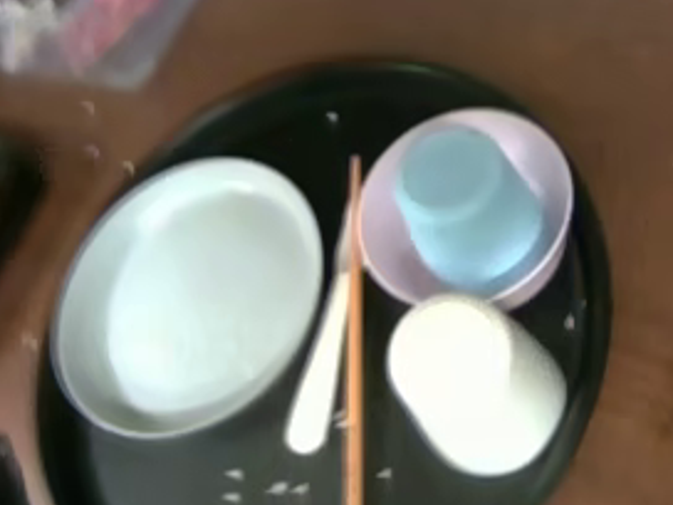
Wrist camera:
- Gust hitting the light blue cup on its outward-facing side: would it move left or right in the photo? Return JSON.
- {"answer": "left"}
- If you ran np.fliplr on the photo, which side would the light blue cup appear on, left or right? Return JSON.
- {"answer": "left"}
